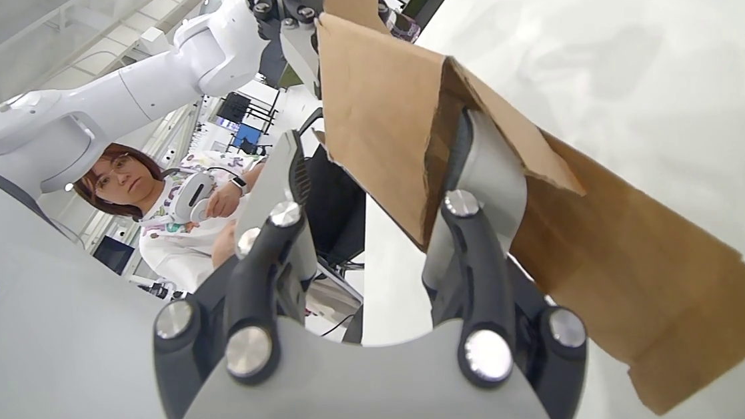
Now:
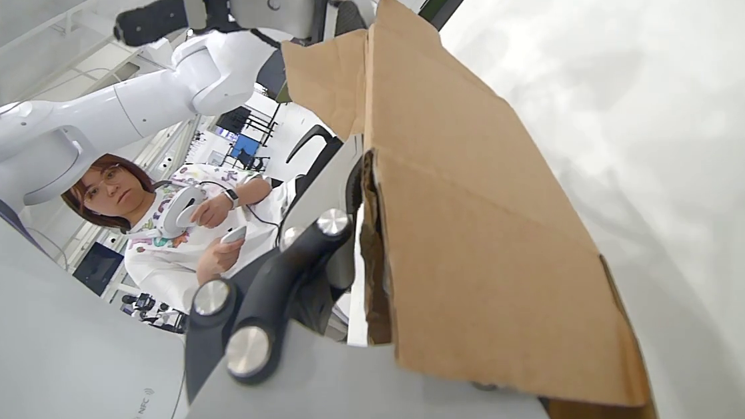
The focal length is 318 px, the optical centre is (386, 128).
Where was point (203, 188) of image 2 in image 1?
[211, 174]
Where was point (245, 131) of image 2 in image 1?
[246, 120]
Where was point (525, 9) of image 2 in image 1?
out of view
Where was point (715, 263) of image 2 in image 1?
[721, 200]
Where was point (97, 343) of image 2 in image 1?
[122, 321]
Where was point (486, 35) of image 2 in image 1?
[489, 4]
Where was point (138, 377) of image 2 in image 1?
hidden
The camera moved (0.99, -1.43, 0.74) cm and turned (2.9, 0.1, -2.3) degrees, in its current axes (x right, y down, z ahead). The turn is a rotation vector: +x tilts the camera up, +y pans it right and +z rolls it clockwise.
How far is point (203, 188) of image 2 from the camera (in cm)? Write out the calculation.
Same point in image 1: (211, 174)
Lens distortion: small
Without the rotation = (211, 174) rotated by (-2.9, -0.1, 2.3) degrees = (207, 183)
Parallax in y = 183 - 188 = -5 px, too small to triangulate
Depth ≈ 92.3 cm
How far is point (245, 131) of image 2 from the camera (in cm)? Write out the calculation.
Same point in image 1: (246, 120)
Lens distortion: small
Without the rotation = (246, 120) rotated by (-2.9, -0.1, 2.3) degrees = (246, 130)
Parallax in x = 246 - 245 = 1 px, too small to triangulate
Depth ≈ 474.0 cm
